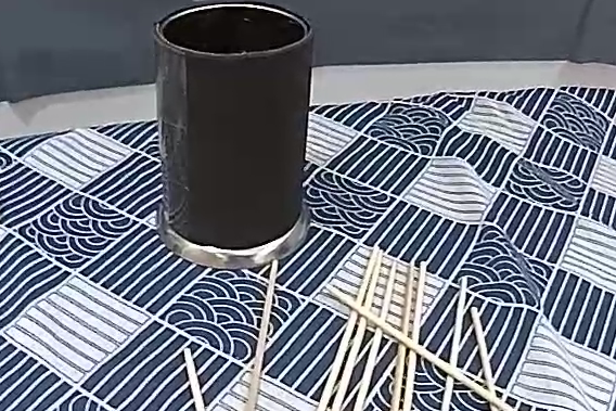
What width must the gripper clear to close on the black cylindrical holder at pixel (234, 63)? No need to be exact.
Approximately 10 centimetres.

